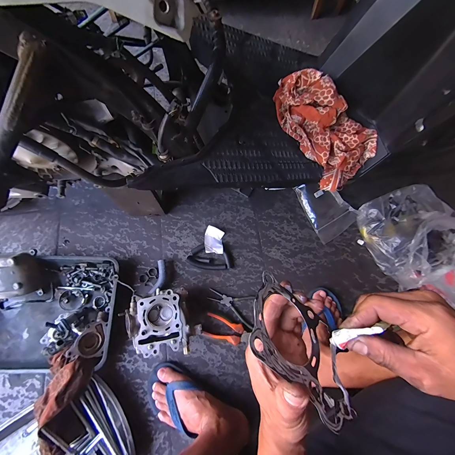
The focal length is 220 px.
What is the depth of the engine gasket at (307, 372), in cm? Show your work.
Edges: (253, 311), (356, 415)
Physical size ≈ 13.5 cm
Apparent size = √((356 − 253)² + (415 − 311)²) = 146 px
Distance = focal length × physical size ÷ apparent size = 220 × 13.5 ÷ 146 = 20.3 cm
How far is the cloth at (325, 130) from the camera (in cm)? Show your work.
Edges: (291, 73), (355, 175)
Physical size ≈ 24.5 cm
Apparent size = √((355 − 291)² + (175 − 73)²) = 120 px
Distance = focal length × physical size ÷ apparent size = 220 × 24.5 ÷ 120 = 44.9 cm
